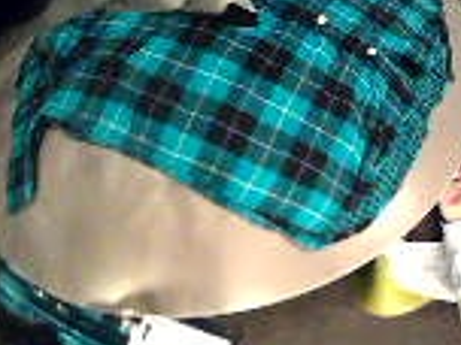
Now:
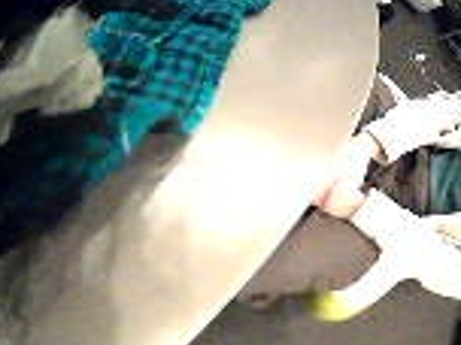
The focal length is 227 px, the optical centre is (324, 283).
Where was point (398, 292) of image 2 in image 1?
[437, 313]
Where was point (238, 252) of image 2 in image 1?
[373, 243]
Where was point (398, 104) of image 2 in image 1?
out of view
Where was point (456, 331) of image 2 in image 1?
out of view
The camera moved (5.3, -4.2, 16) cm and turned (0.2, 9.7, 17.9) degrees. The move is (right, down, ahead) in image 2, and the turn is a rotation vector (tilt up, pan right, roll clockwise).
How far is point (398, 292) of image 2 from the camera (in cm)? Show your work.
In image 1: (437, 313)
Lens distortion: too large to triangulate
Depth ≈ 153.4 cm
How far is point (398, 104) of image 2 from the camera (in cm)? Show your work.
In image 1: out of view, so can't triangulate
Depth ≈ 43.4 cm
